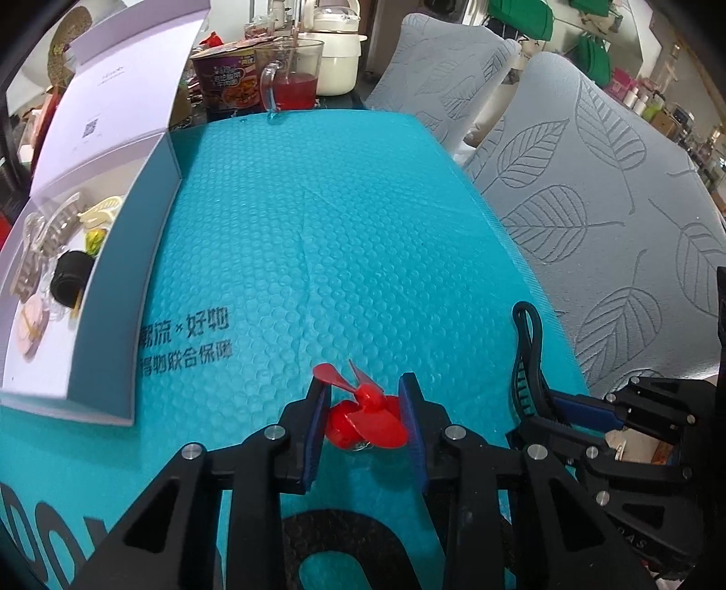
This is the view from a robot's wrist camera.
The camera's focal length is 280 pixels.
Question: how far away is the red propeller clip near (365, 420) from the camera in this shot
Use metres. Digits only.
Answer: 0.103

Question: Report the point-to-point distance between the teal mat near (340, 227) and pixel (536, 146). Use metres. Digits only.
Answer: 0.281

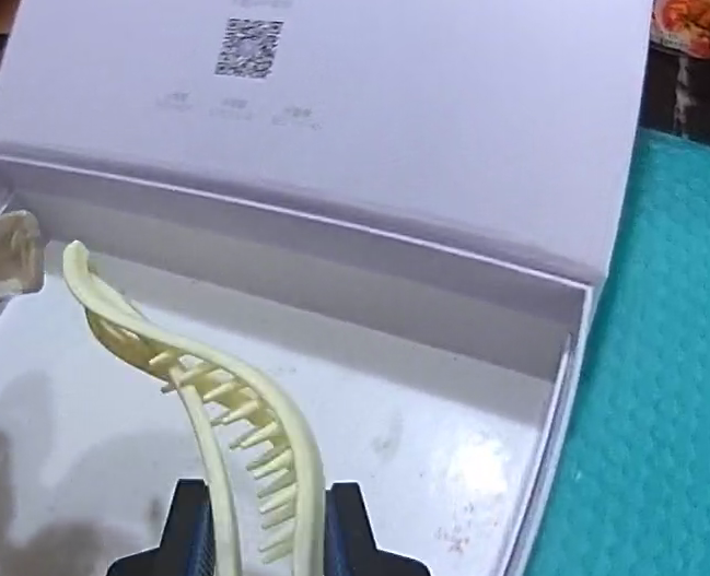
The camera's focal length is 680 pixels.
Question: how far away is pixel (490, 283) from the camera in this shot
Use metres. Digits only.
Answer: 0.176

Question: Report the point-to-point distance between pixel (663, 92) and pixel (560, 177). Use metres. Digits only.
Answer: 0.169

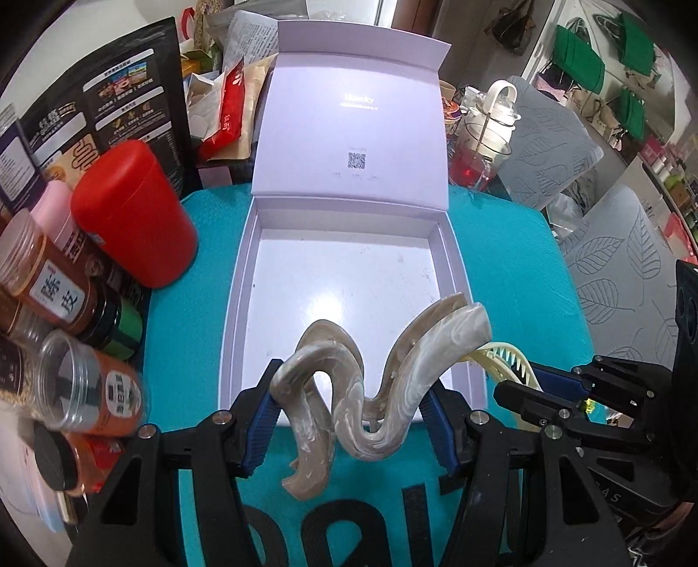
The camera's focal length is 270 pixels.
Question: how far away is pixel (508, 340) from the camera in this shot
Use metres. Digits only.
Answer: 0.289

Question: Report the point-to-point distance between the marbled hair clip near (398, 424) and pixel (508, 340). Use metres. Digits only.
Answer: 0.269

